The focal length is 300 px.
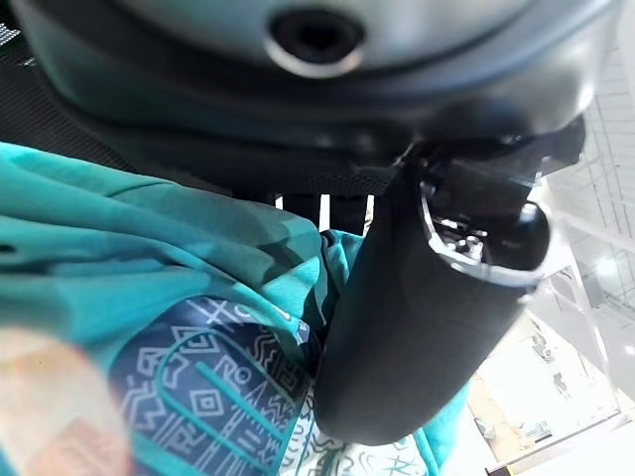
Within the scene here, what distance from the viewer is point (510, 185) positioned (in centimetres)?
6.4

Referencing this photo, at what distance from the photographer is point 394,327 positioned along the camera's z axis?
7.0 centimetres

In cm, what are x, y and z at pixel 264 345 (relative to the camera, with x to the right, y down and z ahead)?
(-1.8, 2.6, 8.2)

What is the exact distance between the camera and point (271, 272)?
0.09 metres

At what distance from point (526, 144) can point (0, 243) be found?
127 millimetres

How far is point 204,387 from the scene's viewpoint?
0.08 m

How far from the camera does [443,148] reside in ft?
0.21

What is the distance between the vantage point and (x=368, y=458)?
95mm

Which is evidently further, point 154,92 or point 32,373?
point 32,373

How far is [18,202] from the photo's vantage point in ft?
0.27

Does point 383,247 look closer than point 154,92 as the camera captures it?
No

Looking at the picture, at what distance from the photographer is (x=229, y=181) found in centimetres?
7.6

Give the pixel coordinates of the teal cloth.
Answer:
(149, 298)

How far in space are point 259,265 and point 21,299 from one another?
0.194 feet

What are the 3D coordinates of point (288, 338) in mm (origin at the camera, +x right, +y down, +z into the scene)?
(-12, 25, 84)

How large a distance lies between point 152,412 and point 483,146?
0.339 ft

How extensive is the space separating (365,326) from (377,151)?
4.2 centimetres
